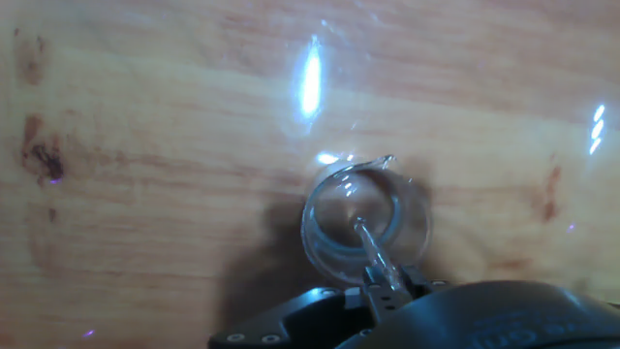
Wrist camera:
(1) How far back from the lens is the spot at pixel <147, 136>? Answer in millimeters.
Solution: Somewhere near 385 millimeters.
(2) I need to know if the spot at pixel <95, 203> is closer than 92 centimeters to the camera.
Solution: Yes.
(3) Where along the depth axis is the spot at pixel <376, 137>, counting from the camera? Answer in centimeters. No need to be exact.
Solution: It's about 39 centimeters away.
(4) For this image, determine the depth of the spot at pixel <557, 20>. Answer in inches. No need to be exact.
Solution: About 15 inches from the camera.
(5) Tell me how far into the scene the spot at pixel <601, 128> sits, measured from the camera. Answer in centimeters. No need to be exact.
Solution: The camera is 40 centimeters from the spot at pixel <601, 128>.
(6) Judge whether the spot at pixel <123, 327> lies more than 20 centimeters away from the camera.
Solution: Yes.
